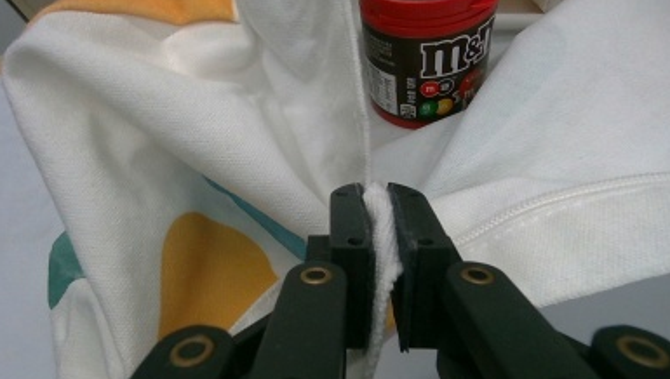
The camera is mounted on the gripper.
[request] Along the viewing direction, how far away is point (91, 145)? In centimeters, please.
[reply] 9.8 centimeters.
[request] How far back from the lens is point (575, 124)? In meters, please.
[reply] 0.139 meters.
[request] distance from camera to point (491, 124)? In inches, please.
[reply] 5.6 inches.
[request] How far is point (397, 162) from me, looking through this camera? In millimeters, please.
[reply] 172 millimeters.
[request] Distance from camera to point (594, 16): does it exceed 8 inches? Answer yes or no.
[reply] No.
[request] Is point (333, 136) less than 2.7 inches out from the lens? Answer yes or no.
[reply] No.
